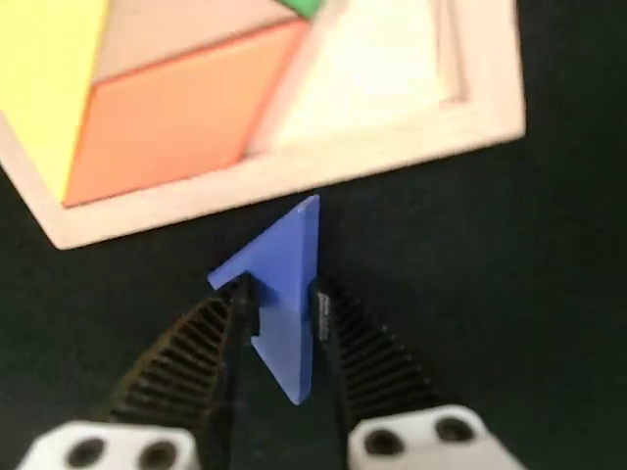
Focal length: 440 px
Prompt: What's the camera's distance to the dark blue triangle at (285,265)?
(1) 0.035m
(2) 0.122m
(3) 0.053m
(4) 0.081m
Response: 2

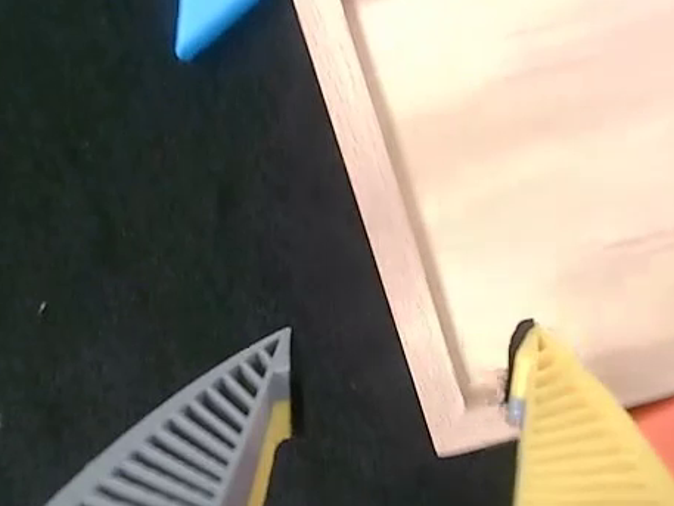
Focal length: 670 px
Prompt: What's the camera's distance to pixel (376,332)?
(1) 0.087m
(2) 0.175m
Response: 2

